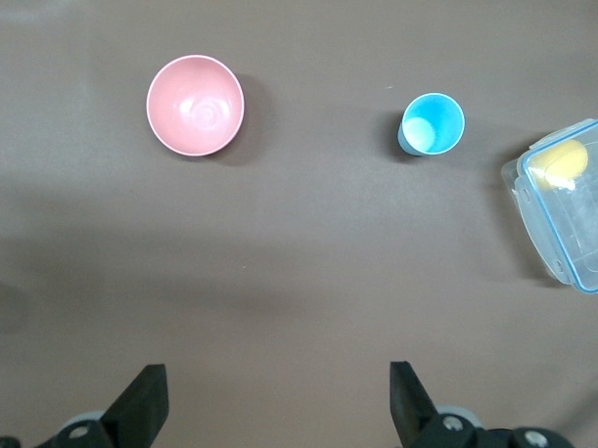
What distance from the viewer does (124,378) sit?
59.2 centimetres

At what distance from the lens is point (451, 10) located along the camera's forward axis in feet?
1.762

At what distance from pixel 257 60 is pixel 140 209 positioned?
28.5 cm

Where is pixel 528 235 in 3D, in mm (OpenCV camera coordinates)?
(334, 17, 544)

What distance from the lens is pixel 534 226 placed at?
1.602ft

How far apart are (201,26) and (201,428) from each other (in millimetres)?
614

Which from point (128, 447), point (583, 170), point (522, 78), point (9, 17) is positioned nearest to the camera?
point (128, 447)

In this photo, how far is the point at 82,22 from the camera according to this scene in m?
0.572

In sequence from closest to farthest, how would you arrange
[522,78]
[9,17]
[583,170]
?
1. [583,170]
2. [522,78]
3. [9,17]

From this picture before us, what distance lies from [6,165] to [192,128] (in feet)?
0.995

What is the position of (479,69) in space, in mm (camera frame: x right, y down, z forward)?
(258, -221, 538)

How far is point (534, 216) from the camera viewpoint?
48.2 cm

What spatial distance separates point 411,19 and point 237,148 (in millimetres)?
312

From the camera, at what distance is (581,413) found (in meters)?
0.549

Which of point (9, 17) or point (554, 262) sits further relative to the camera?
point (9, 17)

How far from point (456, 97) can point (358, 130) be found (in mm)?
148

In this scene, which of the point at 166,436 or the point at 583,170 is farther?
the point at 166,436

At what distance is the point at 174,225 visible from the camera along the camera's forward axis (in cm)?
57.6

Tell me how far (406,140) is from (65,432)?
0.463m

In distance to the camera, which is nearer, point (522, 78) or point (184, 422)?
point (522, 78)

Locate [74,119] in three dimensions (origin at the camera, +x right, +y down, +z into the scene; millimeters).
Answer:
(-341, -158, 578)

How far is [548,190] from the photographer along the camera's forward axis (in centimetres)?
47.5

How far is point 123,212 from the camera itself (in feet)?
1.903
